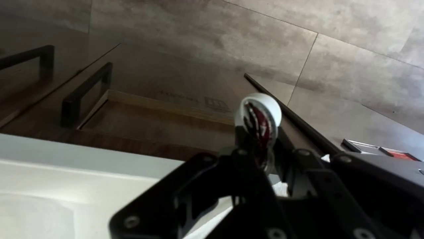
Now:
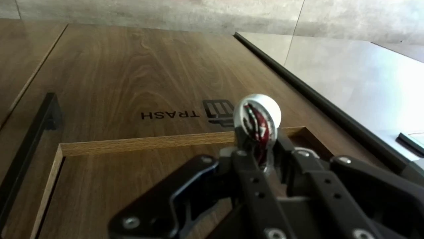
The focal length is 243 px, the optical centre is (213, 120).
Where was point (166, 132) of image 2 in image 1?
[175, 102]
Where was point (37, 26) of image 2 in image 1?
[100, 39]
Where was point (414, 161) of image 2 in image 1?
[345, 151]
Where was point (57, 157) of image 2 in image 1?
[103, 97]
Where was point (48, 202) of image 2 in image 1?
[96, 111]
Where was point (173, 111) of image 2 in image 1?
[183, 96]
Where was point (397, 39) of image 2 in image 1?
[390, 110]
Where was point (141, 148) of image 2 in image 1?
[156, 108]
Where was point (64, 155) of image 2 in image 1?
[107, 98]
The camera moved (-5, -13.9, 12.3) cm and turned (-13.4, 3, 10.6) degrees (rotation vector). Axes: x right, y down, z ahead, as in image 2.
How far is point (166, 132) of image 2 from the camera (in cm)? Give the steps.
Same point in image 1: (175, 102)
Lens distortion: small
With the camera's turn undone = (175, 102) rotated by (13.4, -3, -10.6) degrees = (152, 52)
Parallax in y = 52 − 132 = -80 px
Pixels from centre = 52 − 120 = -68 px
Depth = (focal length × move down − pixels from centre × move ahead) / parallax = (243 × (-13.9) − (-68) × 12.3) / (-80) = (-3377.7 − (-836.4)) / (-80) = -2541.3 / (-80) = 31.8 cm
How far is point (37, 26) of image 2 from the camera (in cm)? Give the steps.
Same point in image 1: (100, 39)
Lens distortion: small
With the camera's turn undone = (100, 39) rotated by (13.4, -3, -10.6) degrees = (50, -6)
Parallax in y = -6 − 26 = -32 px
Pixels from centre = -6 − 120 = -126 px
Depth = (focal length × move down − pixels from centre × move ahead) / parallax = (243 × (-13.9) − (-126) × 12.3) / (-32) = (-3377.7 − (-1549.8)) / (-32) = -1827.9 / (-32) = 57.1 cm
